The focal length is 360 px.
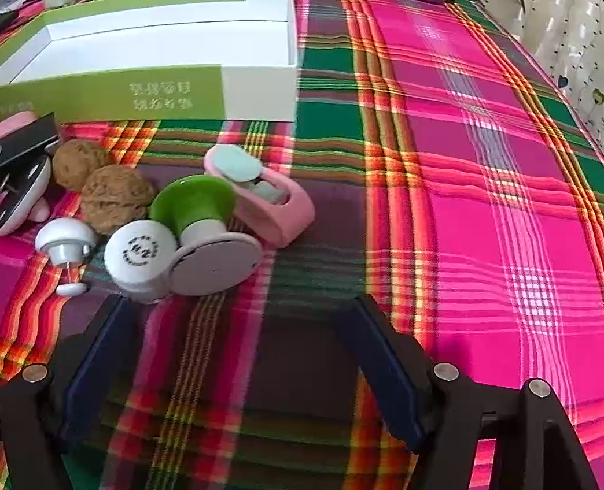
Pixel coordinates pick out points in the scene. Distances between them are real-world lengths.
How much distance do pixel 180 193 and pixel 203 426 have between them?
0.080 meters

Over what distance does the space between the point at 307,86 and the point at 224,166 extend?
103 millimetres

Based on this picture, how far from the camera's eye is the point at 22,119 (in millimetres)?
146

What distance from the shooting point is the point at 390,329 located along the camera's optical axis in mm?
96

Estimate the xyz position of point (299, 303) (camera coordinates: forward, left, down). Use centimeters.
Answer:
(12.9, 0.0, 2.1)

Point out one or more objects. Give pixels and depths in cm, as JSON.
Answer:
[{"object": "green-and-white knob", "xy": [204, 231], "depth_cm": 11.2}, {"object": "pink holder", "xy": [268, 197], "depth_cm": 13.3}, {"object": "white jar", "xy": [140, 255], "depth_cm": 11.3}, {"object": "small white knob", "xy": [65, 242], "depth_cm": 11.1}]

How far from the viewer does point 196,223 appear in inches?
4.53

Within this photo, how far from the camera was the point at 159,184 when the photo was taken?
154mm

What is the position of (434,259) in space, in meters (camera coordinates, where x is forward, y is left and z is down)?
(0.144, -0.056, 0.007)

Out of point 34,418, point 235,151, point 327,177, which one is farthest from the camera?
point 327,177

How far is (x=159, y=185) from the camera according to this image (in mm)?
154

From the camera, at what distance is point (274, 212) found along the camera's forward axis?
0.128 meters

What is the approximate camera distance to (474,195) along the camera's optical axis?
0.547ft

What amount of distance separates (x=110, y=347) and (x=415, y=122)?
0.191 metres

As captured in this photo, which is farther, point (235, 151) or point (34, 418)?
point (235, 151)

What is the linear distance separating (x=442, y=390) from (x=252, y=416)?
62 mm

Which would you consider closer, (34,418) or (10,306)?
(34,418)

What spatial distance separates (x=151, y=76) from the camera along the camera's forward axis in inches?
6.05
